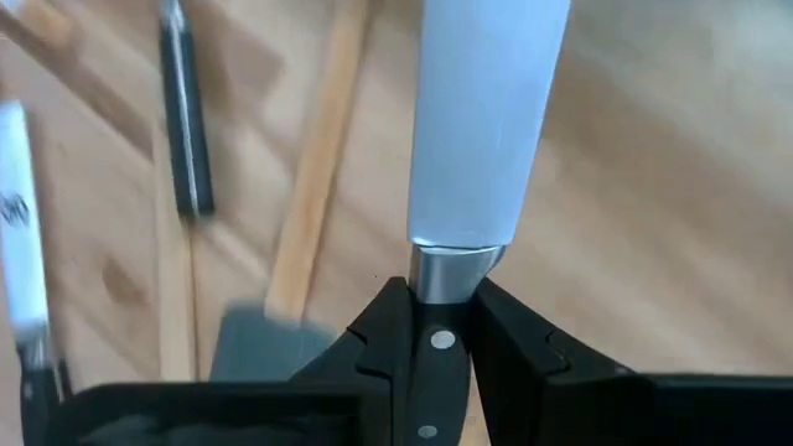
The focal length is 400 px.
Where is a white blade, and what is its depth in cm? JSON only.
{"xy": [491, 39], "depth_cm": 7.0}
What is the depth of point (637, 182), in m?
0.170
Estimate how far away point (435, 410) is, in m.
0.097
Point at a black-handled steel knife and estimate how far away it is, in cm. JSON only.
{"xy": [22, 259], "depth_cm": 22.7}
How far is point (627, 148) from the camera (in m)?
0.171
